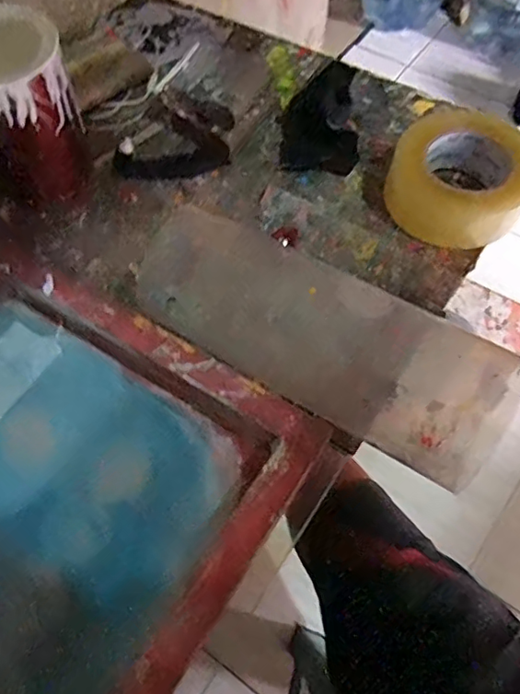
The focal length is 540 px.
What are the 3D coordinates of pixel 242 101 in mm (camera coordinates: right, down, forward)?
(-20, -251, 594)

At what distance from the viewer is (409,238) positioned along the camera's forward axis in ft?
1.837

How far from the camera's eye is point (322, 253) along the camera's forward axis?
0.553 meters

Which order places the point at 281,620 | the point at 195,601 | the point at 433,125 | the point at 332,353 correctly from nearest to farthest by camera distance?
the point at 195,601, the point at 332,353, the point at 433,125, the point at 281,620

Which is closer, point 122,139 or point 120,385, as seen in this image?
point 120,385

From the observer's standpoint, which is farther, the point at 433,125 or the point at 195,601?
the point at 433,125

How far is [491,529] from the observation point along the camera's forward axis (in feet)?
3.507

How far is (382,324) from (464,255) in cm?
14.7

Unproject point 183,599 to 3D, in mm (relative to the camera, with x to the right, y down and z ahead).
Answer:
(-55, 183, 368)

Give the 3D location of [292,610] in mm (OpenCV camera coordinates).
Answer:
(62, 502, 980)

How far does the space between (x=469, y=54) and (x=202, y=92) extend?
136.3 cm

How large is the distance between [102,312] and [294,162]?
280 millimetres

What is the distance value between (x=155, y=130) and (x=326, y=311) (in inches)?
12.15

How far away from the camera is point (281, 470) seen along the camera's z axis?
15.76 inches

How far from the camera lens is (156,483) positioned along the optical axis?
0.430m

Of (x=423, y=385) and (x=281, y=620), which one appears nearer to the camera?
(x=423, y=385)

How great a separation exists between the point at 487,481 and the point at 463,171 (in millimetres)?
731

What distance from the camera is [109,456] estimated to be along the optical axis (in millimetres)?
445

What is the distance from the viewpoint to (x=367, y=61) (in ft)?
5.671

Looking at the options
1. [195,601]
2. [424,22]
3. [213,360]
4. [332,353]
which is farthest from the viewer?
[424,22]

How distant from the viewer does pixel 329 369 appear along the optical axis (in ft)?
1.620

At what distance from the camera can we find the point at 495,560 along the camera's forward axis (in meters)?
1.037

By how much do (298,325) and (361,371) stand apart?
0.069 m
